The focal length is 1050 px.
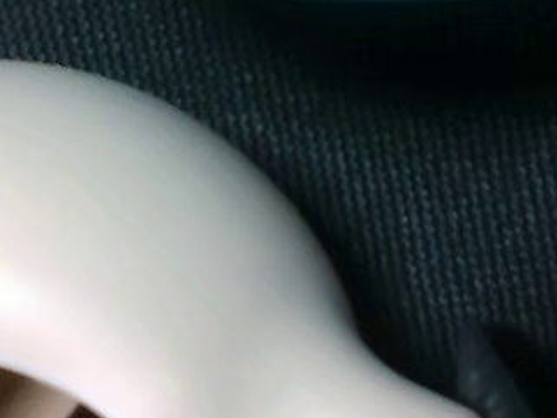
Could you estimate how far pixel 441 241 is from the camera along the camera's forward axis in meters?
0.162

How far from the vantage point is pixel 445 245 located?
0.532ft

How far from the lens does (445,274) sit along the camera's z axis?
16.3cm

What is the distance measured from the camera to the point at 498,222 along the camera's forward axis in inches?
6.34

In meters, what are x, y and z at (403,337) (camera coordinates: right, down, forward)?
(0.019, 0.020, 0.165)

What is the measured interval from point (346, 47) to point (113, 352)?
79 mm

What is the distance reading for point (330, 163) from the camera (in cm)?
16.0

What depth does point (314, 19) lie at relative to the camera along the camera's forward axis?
15.6 cm

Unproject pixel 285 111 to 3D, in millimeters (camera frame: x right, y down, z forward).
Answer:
(1, -15, 159)

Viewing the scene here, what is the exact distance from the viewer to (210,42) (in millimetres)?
158

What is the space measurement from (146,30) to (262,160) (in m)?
0.026

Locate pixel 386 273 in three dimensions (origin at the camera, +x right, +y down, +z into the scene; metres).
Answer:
(0.017, 0.010, 0.163)

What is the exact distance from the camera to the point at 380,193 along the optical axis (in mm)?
161

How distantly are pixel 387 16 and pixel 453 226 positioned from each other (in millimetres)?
34

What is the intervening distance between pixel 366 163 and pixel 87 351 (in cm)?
7.8

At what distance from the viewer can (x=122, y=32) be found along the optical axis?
0.520 ft
